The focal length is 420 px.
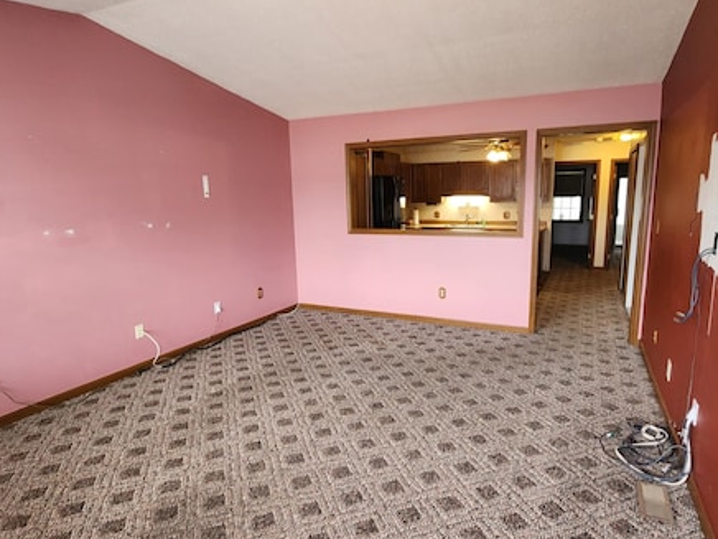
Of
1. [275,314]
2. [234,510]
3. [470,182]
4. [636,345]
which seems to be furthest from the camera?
[470,182]

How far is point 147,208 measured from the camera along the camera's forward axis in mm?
3700

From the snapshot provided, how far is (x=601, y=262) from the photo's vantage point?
7.36 meters

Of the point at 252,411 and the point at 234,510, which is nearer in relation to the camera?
the point at 234,510

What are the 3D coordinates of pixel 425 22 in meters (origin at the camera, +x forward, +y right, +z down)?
(2.78, 0.46, -1.65)

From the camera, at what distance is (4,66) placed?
2.82m

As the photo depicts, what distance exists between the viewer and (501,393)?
2.95 meters

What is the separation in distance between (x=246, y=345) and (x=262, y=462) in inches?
79.6

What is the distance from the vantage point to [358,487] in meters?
2.09

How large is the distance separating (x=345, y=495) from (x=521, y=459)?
3.17ft

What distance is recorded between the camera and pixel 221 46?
3.43 meters

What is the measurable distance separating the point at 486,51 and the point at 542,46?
0.40 m

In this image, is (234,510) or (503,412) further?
(503,412)

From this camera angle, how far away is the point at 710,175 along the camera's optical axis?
1.81 m

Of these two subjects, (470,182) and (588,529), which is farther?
(470,182)

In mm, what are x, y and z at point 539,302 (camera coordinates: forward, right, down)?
(5280, 2397, 435)

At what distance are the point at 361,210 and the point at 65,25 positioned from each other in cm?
309

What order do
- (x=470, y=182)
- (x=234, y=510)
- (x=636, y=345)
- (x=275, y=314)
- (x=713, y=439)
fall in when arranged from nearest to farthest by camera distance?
(x=713, y=439)
(x=234, y=510)
(x=636, y=345)
(x=275, y=314)
(x=470, y=182)

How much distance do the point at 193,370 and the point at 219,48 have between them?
264 cm

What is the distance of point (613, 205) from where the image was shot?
7.14 m

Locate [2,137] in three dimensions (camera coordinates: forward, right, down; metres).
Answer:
(2.84, -2.19, -0.82)

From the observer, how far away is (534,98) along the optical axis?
382 centimetres

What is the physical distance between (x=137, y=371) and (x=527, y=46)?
13.2 feet
